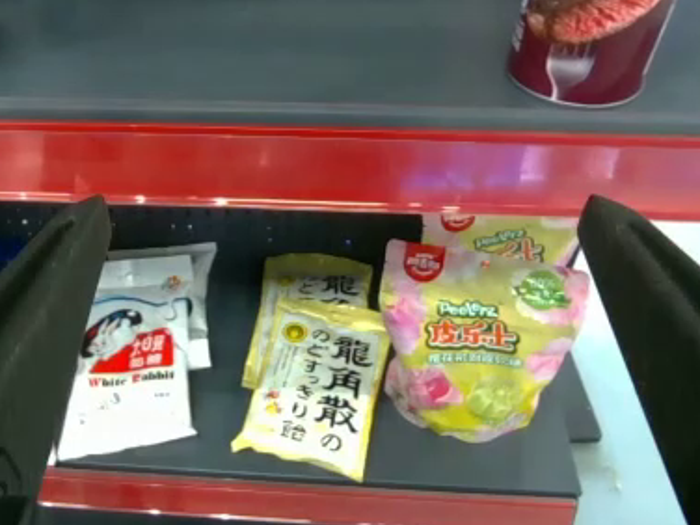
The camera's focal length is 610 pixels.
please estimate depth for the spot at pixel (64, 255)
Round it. Along the camera's viewing axis, the spot at pixel (64, 255) is 10 cm out.
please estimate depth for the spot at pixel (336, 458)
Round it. Along the camera's viewing axis, the spot at pixel (336, 458) is 60 cm out.
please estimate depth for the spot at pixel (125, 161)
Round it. Along the camera's viewing axis, the spot at pixel (125, 161) is 28 cm out.
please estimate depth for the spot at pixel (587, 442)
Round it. Along the camera's viewing axis, the spot at pixel (587, 442) is 117 cm out.
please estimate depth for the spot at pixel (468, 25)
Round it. Along the camera's viewing axis, the spot at pixel (468, 25) is 35 cm out.
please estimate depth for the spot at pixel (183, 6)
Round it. Along the camera's viewing axis, the spot at pixel (183, 6) is 37 cm out.
